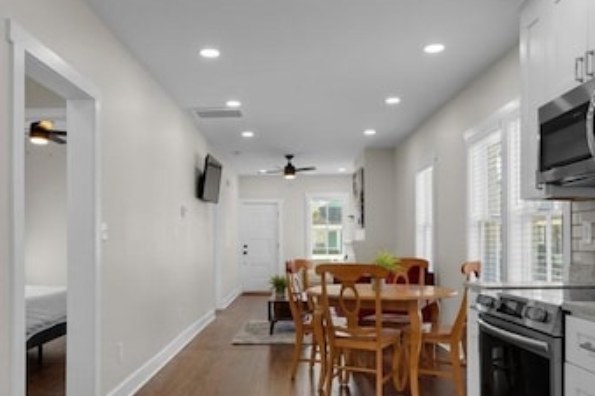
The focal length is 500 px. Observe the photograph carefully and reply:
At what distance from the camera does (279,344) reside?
549cm

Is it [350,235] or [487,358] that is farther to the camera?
[350,235]

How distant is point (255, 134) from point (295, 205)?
4.11m

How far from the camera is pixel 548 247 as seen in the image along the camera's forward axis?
11.3ft

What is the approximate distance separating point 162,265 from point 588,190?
351cm

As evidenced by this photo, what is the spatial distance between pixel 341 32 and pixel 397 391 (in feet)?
8.71

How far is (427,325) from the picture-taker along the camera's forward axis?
4788mm

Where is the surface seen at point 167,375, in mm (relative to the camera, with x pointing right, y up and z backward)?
(-1114, -1534, -4206)

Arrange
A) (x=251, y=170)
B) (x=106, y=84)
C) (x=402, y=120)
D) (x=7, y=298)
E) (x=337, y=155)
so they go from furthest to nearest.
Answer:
(x=251, y=170)
(x=337, y=155)
(x=402, y=120)
(x=106, y=84)
(x=7, y=298)

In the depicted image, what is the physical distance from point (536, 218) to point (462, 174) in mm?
1364

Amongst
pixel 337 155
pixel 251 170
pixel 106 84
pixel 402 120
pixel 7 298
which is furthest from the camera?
pixel 251 170

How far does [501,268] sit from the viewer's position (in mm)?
4047

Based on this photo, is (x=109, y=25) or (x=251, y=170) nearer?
(x=109, y=25)

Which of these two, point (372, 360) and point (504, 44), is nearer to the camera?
point (504, 44)

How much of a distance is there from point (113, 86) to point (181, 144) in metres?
2.02

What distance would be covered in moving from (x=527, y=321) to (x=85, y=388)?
2530 millimetres

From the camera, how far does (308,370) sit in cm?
441

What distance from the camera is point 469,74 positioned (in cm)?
443

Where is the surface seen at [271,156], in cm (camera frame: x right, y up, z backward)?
(-44, 66, -842)

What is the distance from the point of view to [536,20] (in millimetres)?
2706

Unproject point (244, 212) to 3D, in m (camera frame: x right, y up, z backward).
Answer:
(-1.12, -0.35, -10.69)

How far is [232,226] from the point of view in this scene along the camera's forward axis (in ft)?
31.7

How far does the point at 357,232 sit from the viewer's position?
890cm
